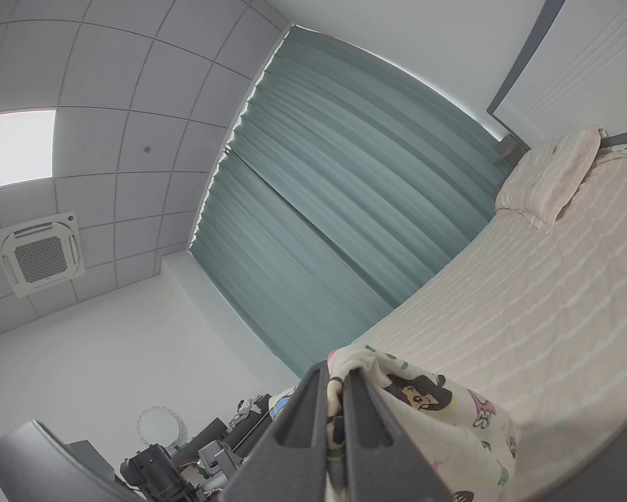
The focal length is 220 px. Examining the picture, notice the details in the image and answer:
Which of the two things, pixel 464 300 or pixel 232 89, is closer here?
pixel 464 300

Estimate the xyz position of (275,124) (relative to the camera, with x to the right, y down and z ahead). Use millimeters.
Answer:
(-384, -1247, 1964)

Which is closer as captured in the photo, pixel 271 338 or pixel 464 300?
pixel 464 300

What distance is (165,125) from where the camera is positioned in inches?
64.31

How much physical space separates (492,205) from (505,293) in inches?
44.82

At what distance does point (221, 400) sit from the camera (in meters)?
2.271

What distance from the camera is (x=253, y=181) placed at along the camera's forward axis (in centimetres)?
225.0

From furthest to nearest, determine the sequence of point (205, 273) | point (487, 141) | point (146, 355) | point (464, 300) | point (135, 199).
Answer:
1. point (205, 273)
2. point (146, 355)
3. point (135, 199)
4. point (487, 141)
5. point (464, 300)

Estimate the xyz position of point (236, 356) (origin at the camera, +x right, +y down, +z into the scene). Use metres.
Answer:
(-0.962, 1.295, 2.476)

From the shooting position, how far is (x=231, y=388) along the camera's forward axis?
2.450 m

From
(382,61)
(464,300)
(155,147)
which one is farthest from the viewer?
(155,147)

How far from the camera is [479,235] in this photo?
1.104 meters

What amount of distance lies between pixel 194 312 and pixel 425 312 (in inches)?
110.52

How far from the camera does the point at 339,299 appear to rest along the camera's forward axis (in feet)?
6.797

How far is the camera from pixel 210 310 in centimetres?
271.2

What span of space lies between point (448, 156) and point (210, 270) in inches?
124.09

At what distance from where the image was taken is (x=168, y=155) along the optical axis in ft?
6.199

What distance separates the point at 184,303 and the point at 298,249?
1.926 m

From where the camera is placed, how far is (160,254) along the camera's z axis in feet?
9.181

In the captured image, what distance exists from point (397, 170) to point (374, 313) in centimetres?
125.8

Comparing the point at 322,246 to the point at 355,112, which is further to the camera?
the point at 322,246

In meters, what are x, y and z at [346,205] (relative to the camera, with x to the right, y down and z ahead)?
(0.276, -0.392, 1.821)

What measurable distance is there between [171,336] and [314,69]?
136.55 inches
